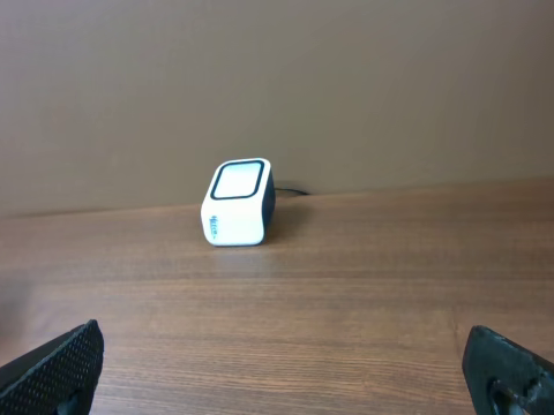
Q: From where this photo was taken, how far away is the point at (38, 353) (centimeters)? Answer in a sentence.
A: The point at (38, 353) lies at roughly 7.6 cm from the camera.
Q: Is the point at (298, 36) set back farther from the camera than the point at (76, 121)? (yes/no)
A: no
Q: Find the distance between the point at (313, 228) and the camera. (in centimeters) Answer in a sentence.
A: The camera is separated from the point at (313, 228) by 53.5 cm.
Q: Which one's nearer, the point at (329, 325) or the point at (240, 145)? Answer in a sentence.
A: Of the two, the point at (329, 325) and the point at (240, 145), the one nearest the camera is the point at (329, 325).
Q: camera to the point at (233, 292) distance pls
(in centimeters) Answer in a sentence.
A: Seen from the camera, the point at (233, 292) lies at a depth of 43.2 cm.
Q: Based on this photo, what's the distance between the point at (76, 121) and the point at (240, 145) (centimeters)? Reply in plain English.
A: Straight-line distance, the point at (76, 121) to the point at (240, 145): 30.3 cm.
